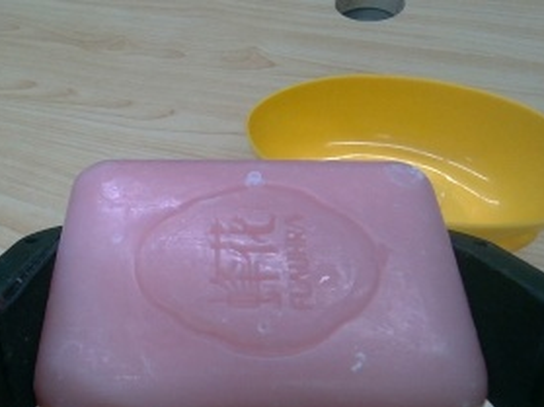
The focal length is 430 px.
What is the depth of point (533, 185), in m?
0.168
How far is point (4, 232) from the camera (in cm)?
23.5
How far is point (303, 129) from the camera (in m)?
0.197
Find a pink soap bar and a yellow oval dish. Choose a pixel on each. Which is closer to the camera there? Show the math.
Pink soap bar: at (258, 310), depth ≈ 6.9 cm
Yellow oval dish: at (513, 170), depth ≈ 17.6 cm
Compare the depths: 6.9 < 17.6
Closer: pink soap bar
